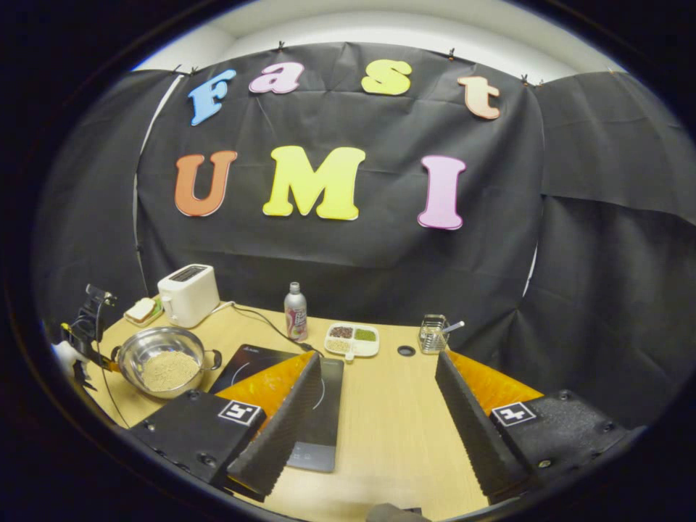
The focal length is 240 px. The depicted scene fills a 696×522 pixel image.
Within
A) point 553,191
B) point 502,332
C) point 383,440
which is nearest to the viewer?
point 383,440

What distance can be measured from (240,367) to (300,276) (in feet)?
1.332

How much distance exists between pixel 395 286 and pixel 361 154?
512 mm

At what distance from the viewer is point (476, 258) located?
27.66 inches

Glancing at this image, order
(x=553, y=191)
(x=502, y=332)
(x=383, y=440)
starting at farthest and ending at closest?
(x=502, y=332)
(x=553, y=191)
(x=383, y=440)

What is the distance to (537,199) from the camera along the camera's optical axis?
615 millimetres

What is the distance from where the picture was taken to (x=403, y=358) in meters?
0.560

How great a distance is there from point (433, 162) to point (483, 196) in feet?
0.721

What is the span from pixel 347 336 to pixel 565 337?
29.05 inches

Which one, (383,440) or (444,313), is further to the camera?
(444,313)

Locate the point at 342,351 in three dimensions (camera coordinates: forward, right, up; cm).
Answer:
(58.6, -2.0, -27.7)

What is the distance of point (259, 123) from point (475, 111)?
2.665 feet

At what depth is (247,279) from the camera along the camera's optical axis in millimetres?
786

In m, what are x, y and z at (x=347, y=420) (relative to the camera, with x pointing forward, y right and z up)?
(0.350, -0.013, -0.350)

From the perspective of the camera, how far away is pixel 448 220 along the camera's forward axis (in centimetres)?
67.4

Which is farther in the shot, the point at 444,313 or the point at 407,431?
the point at 444,313

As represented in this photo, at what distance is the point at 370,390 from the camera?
0.441m

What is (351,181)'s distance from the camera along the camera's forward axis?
0.696 metres

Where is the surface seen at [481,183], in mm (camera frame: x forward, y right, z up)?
(644, 442, 306)

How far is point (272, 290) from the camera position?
0.792m

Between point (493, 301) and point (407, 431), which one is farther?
point (493, 301)

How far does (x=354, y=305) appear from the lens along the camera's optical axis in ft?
2.566

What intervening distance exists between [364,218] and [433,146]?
0.370m
